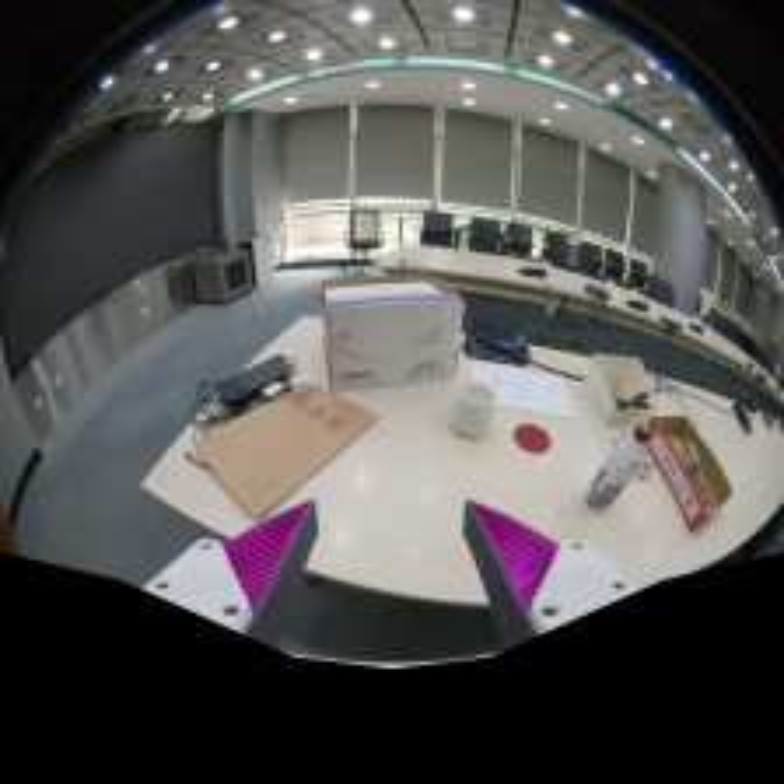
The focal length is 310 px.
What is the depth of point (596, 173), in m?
3.61
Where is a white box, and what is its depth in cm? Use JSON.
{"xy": [390, 334], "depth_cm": 66.7}
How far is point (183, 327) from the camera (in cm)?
292.5
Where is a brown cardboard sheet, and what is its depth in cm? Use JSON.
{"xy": [285, 446], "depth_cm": 57.6}
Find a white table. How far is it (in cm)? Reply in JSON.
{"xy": [404, 509], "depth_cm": 47.9}
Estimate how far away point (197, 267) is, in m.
3.13
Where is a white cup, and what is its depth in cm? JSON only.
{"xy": [474, 411], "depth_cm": 57.8}
